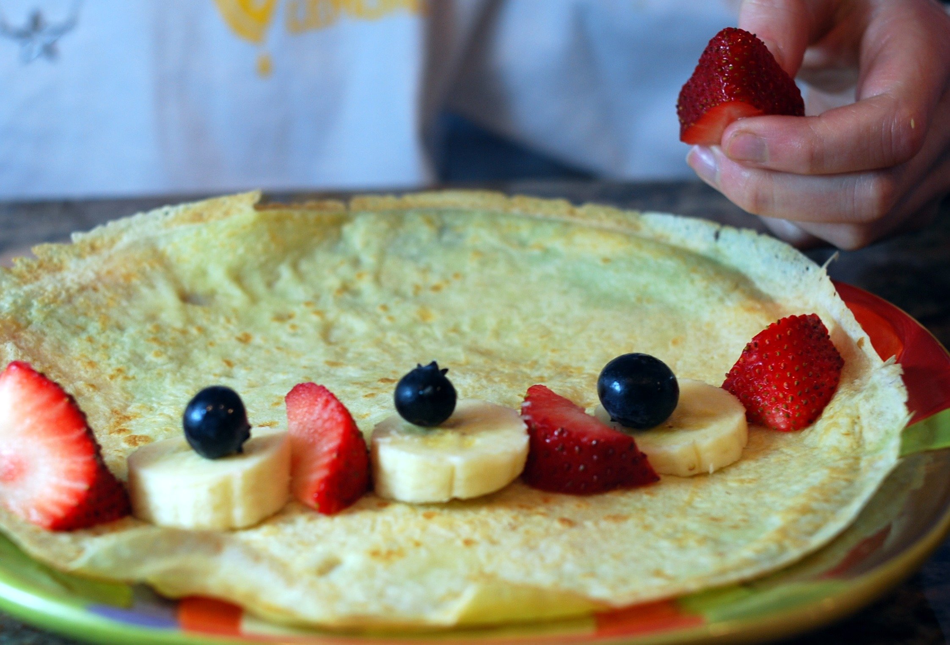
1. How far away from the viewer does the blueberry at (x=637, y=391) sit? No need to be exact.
approximately 10 inches
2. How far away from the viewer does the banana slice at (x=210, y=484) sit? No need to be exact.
approximately 9 inches
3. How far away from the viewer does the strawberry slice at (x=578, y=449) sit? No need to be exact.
approximately 10 inches
